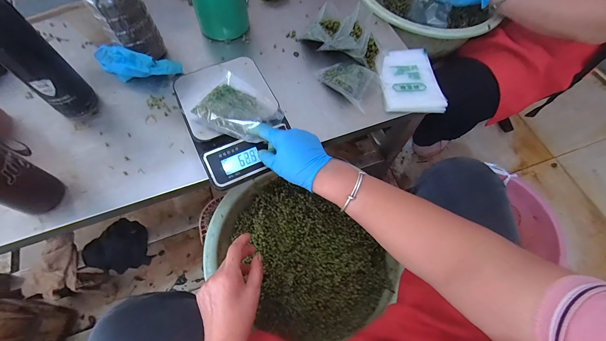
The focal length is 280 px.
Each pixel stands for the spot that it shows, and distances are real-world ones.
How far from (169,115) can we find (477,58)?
68.9 cm

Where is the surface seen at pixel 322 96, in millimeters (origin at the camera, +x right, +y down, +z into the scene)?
(38, -142, 535)

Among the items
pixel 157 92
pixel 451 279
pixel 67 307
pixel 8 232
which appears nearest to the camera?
pixel 451 279

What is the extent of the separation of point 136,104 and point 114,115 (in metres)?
0.043

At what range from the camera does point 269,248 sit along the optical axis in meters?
0.515

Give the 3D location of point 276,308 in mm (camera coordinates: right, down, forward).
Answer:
(-45, 241, 486)

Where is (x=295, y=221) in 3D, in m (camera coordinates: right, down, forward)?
(-0.015, 0.099, 0.543)

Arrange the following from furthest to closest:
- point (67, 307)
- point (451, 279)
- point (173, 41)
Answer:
point (67, 307), point (173, 41), point (451, 279)

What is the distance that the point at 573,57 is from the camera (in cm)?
59.2

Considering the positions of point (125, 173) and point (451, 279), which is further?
point (125, 173)

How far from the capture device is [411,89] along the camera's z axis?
21.21 inches

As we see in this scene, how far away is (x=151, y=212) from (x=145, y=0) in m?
0.581

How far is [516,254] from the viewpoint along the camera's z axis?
0.282 m

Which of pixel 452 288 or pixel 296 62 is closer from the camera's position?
pixel 452 288

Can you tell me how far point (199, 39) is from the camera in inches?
23.86

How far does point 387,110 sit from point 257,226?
32.9 cm

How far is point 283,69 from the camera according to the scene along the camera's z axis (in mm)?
570

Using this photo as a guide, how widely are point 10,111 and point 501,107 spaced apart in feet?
3.402

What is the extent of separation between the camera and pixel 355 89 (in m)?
0.499

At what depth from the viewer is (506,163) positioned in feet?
3.431

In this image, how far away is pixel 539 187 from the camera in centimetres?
98.0

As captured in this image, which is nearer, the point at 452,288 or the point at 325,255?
the point at 452,288

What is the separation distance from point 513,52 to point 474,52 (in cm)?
8.0
